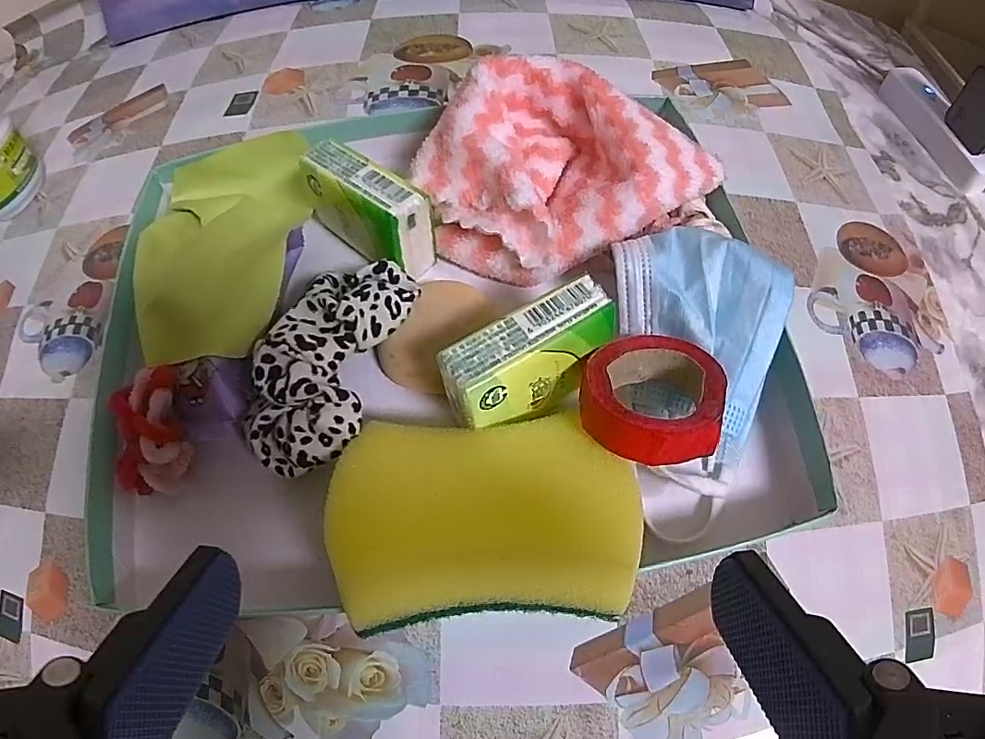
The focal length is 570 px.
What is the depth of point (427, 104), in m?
0.313
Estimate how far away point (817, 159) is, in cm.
29.3
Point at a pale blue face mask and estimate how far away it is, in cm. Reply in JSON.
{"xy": [699, 286], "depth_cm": 20.7}
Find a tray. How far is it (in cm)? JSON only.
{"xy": [237, 507], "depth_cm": 21.6}
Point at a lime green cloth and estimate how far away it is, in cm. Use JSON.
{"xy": [206, 273], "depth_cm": 21.6}
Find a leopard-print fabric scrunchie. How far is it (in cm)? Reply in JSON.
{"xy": [303, 415], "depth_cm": 19.7}
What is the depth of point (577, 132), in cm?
25.1
